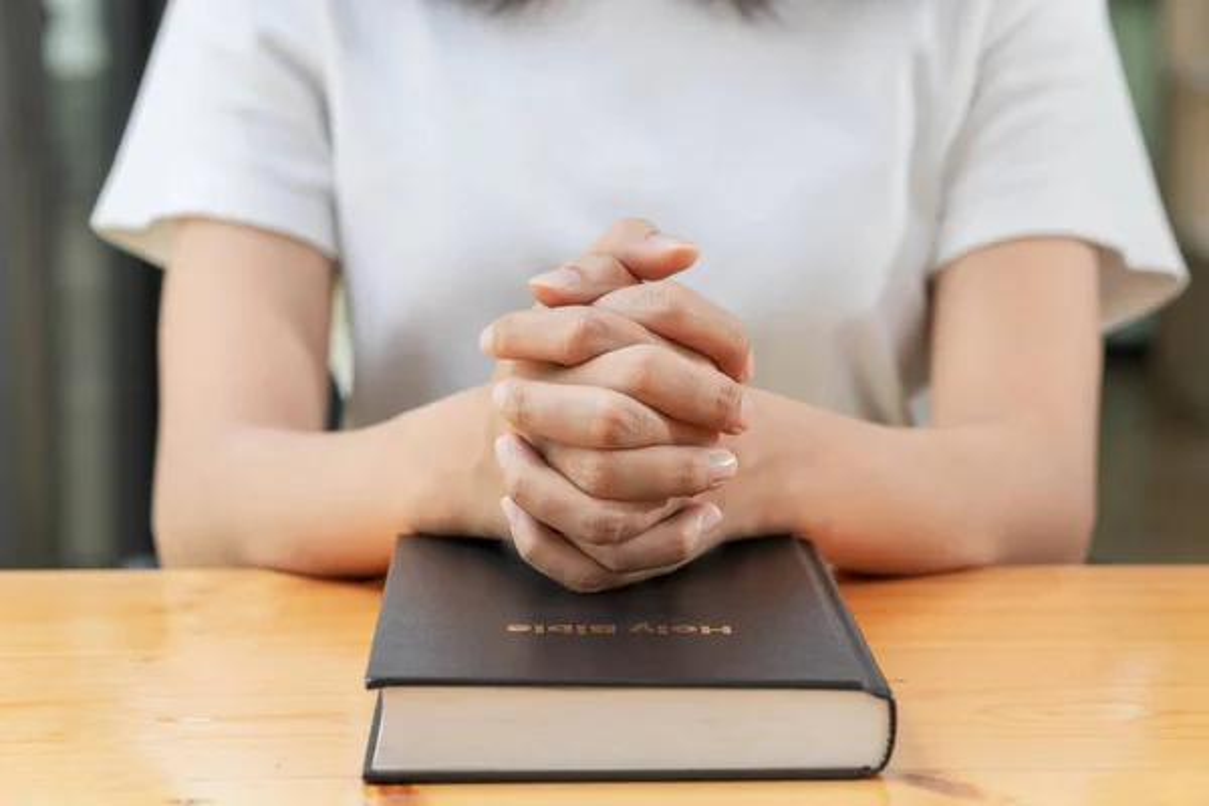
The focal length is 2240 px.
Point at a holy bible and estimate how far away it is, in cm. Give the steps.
Position in the image: (621, 674)
Edge pixels: (367, 669), (883, 678)
Apparent span = sqrt((883 - 367)^2 + (678 - 669)^2) = 516 px
Actual span: about 14.4 cm
Distance = focal length * actual span / apparent span = 2240 * 14.4 / 516 = 62.5 cm
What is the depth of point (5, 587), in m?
0.792
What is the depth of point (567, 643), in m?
0.644
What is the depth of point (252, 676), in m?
0.697
